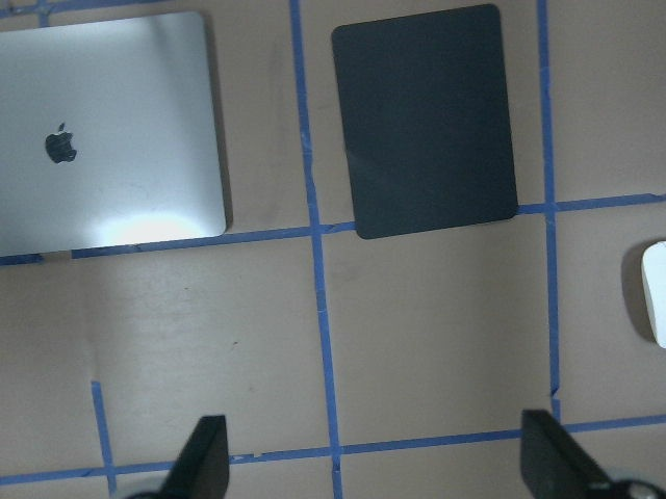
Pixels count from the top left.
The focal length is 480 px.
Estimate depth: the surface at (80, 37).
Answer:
46.2 centimetres
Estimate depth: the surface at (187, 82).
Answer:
46.7 centimetres
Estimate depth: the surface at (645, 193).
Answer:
49.0 centimetres
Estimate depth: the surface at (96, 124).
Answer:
47.2 centimetres
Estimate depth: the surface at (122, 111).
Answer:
47.0 centimetres
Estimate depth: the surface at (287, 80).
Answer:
47.4 centimetres
